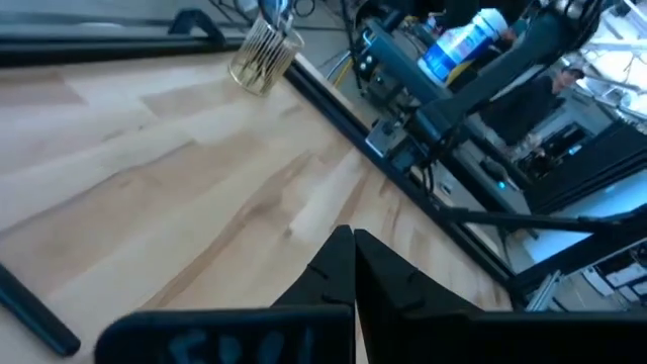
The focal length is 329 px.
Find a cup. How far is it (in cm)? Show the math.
Pixel: (266, 56)
Opposite edges: (245, 89), (283, 26)
Size in the image = √((283 - 245)² + (89 - 26)²) = 74 px
Physical size ≈ 11.1 cm
Depth = focal length · physical size / size in the image = 329 · 11.1 / 74 = 49.4 cm
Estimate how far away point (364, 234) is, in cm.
9.9
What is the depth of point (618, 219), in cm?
55.8
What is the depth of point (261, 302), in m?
0.285
